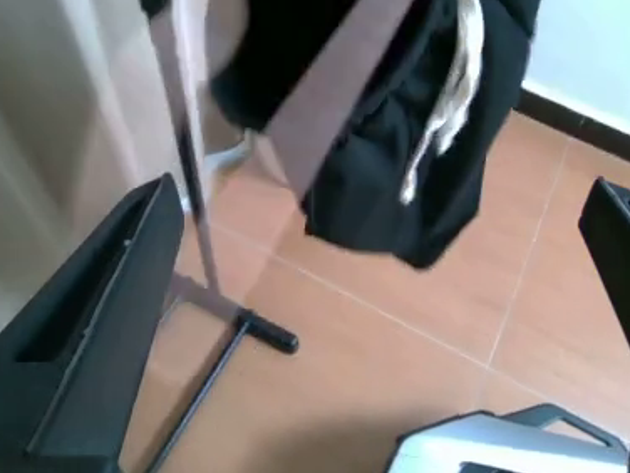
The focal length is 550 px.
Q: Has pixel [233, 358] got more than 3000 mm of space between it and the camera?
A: No
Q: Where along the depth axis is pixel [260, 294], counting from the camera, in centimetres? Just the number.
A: 131.0
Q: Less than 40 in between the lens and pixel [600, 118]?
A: No
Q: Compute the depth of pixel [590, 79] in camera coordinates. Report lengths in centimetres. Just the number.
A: 151.2
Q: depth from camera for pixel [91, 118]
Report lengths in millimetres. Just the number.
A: 891
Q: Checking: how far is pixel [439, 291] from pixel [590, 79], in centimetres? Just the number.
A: 77.5
